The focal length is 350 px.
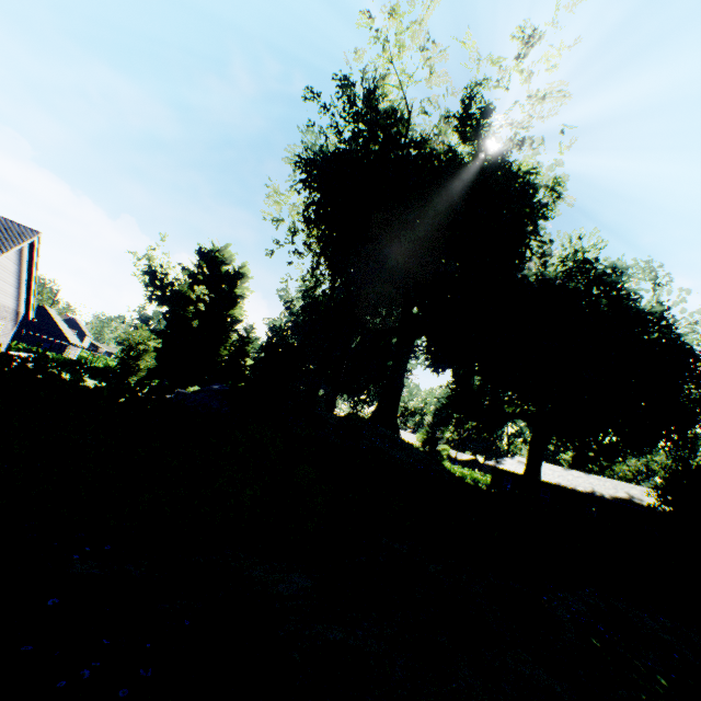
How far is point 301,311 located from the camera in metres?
59.3

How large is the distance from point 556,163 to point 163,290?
44.8 m

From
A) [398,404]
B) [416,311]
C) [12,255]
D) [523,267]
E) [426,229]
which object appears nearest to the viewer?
[12,255]

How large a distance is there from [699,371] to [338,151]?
32.0 m

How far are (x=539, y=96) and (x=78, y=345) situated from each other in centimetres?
7237

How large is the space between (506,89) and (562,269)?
61.5 ft

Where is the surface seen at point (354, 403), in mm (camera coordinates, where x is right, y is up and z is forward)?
(723, -10013, 66062)

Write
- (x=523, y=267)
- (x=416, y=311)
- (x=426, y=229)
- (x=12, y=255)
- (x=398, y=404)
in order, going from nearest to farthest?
(x=12, y=255) → (x=426, y=229) → (x=523, y=267) → (x=398, y=404) → (x=416, y=311)

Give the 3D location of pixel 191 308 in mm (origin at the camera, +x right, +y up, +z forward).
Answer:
(-19807, 5241, 43562)

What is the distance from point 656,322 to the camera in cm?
2933

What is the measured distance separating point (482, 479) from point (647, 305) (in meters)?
58.4

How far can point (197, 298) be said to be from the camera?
48.6 metres

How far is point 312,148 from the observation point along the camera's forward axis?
92.1ft

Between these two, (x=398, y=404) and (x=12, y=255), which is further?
(x=398, y=404)

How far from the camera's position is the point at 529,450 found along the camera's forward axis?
121ft

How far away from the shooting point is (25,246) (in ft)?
64.2

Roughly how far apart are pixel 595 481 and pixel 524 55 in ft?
137

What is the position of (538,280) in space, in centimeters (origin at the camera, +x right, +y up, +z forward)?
(1639, 607, 3058)

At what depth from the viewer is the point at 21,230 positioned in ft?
61.6

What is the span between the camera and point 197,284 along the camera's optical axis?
167ft

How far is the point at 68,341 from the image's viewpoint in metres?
56.8

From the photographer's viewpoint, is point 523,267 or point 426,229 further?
point 523,267
